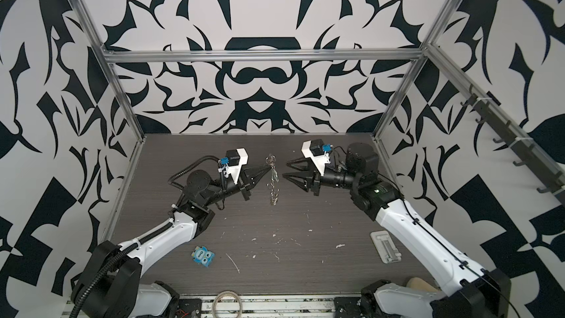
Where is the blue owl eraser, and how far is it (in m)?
(202, 255), 0.850 m
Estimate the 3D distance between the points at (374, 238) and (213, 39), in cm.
92.3
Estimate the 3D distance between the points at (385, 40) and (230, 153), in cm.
76.8
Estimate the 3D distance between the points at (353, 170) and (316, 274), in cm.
42.9
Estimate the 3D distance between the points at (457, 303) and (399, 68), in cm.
89.8
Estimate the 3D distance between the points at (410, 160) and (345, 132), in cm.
33.5
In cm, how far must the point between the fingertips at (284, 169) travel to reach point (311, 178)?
9.4
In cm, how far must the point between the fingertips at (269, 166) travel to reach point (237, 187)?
10.7
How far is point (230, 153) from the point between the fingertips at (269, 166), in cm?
13.7
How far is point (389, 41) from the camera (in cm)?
92.7
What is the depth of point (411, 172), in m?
1.032
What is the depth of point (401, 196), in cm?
54.1
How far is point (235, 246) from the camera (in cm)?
89.0
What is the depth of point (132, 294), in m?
0.452
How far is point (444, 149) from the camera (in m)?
0.861
